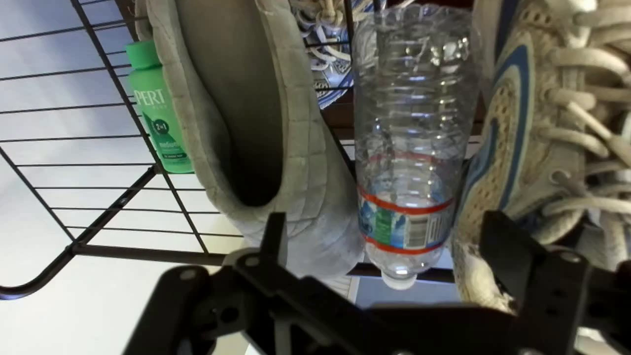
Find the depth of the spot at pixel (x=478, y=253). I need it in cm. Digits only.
18.0
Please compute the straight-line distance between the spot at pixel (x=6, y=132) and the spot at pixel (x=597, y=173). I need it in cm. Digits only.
87.7
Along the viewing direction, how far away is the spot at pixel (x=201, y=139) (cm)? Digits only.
22.1
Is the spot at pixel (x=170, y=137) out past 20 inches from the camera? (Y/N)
N.
